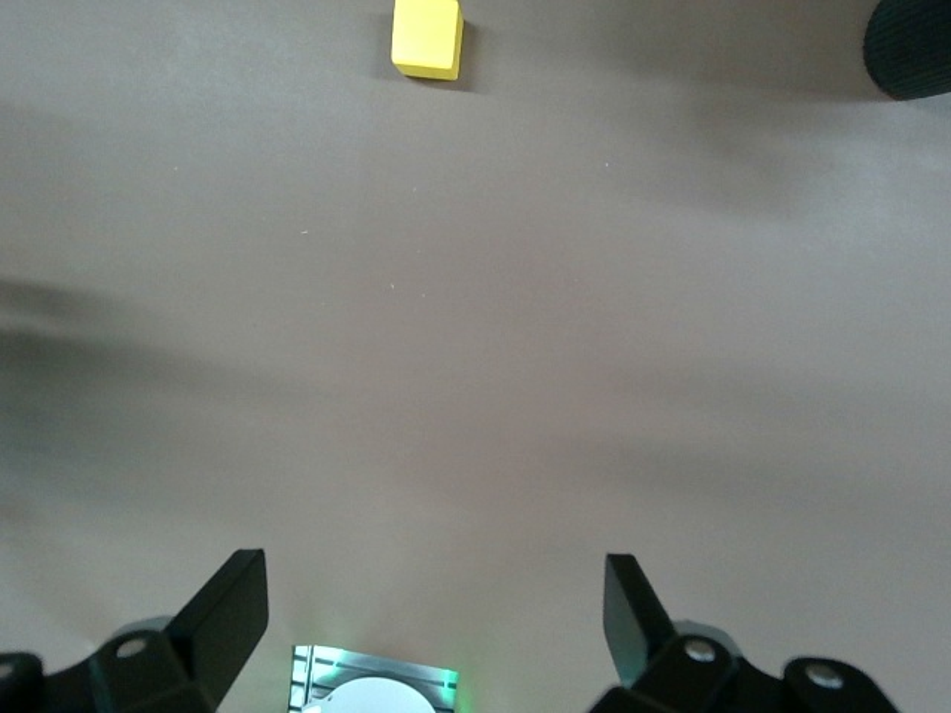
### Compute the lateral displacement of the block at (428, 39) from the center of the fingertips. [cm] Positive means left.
+2.6

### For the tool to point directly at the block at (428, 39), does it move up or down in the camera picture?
up

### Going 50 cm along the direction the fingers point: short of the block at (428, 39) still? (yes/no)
No

